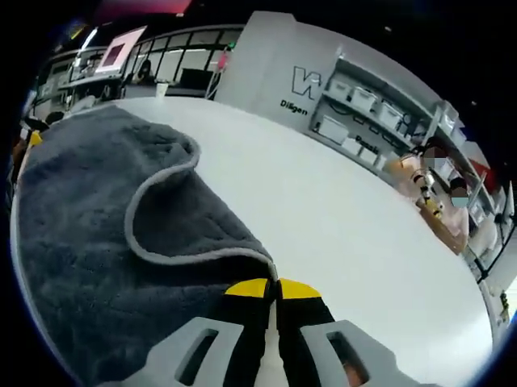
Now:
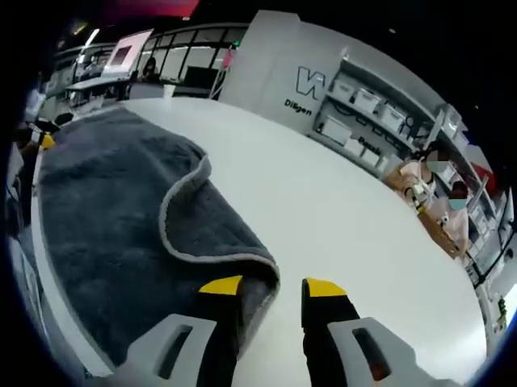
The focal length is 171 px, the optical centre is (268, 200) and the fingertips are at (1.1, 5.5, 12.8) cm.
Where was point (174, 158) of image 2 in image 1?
[154, 147]
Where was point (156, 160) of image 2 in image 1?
[134, 149]
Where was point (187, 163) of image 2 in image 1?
[167, 150]
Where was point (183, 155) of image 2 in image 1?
[164, 143]
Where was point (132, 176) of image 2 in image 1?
[107, 166]
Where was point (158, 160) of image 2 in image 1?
[137, 150]
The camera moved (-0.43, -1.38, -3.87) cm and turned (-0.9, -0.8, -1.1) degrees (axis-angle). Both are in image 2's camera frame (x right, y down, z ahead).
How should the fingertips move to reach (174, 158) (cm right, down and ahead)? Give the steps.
Same point in image 1: (154, 147)
Lens distortion: too large to triangulate
Depth ≈ 24.8 cm
Right of the camera ≈ -15.7 cm
Down from the camera ≈ -7.0 cm
Offset = (right, down, depth) - fingertips = (-15.7, -7.0, 24.8) - (1.1, 5.5, 12.8) = (-16.8, -12.5, 12.0) cm
Between the fingers? no
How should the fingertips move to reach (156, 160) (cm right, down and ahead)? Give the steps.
Same point in image 1: (134, 149)
Lens distortion: too large to triangulate
Depth ≈ 22.3 cm
Right of the camera ≈ -17.7 cm
Down from the camera ≈ -6.4 cm
Offset = (right, down, depth) - fingertips = (-17.7, -6.4, 22.3) - (1.1, 5.5, 12.8) = (-18.8, -11.9, 9.5) cm
Between the fingers? no
